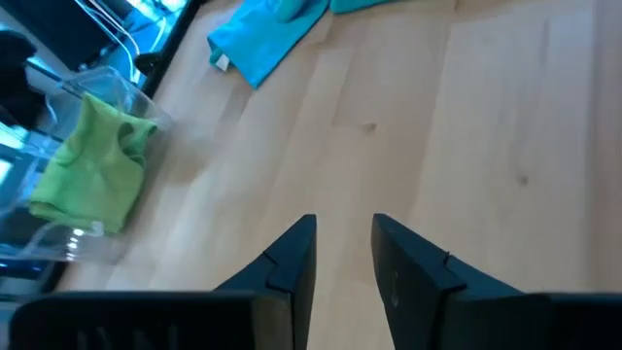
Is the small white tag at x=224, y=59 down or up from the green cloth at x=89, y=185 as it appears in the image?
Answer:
Up
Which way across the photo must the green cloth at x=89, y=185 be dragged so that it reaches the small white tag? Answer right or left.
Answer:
Right
